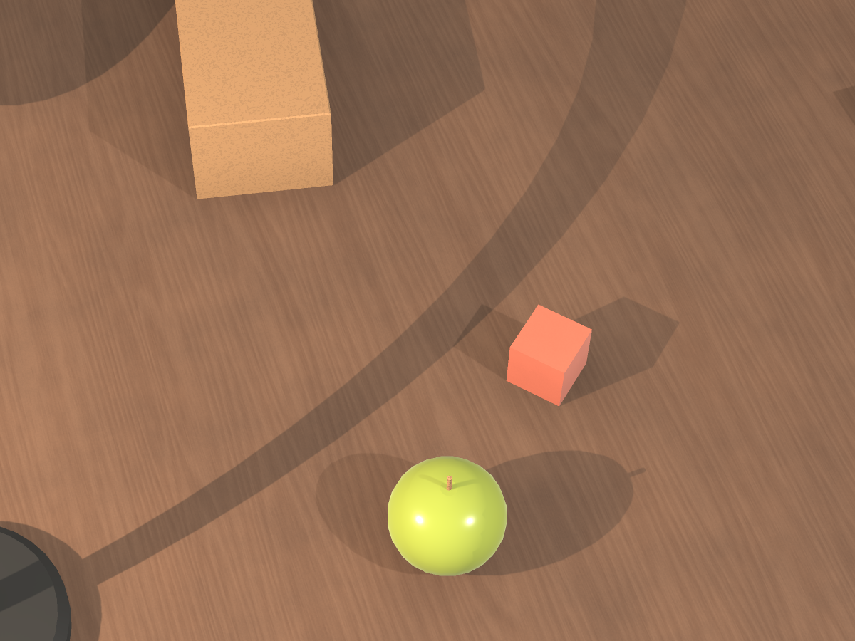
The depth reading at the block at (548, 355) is 0.968 m.
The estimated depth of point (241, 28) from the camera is 1.057 m.
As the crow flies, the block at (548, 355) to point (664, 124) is 0.212 m.
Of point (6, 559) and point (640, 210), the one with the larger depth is point (640, 210).
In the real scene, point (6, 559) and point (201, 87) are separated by 0.291 m, point to point.
